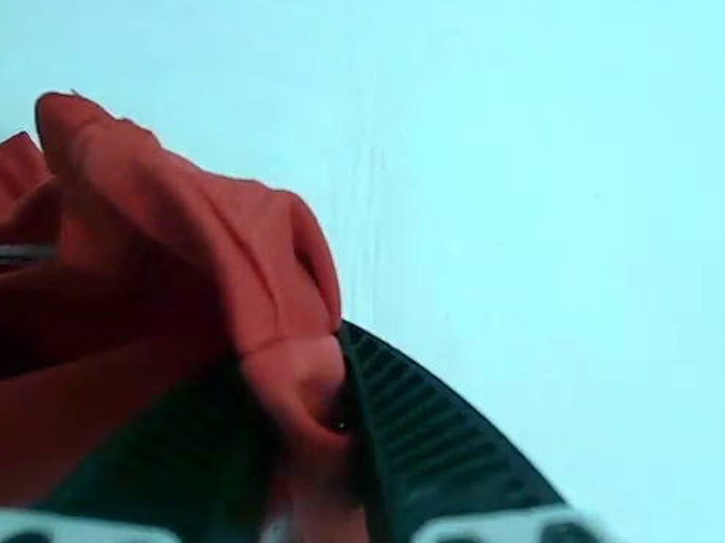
If you stretched a string from the surface at 551,405 straight to the surface at 504,182, how long would it be in centimeters? Leave out the unit.

9.5

In the actual world, the surface at 547,291 is how far from the surface at 501,64 in centimeters? Leave out the unit.

11.0

checking depth order, the surface at 504,182 or the surface at 179,526 nearer the camera?

surface at 179,526

Are the camera and the surface at 551,405 separated by more than 50 centimeters?

no

I'm wondering how far the surface at 513,335 is from the surface at 625,512. Report lengths in centimeters. Leave out the unit.

7.6

Compute the depth of the surface at 501,64 in camera coordinates. Report lengths in centimeters. Leave out the unit.

30.8

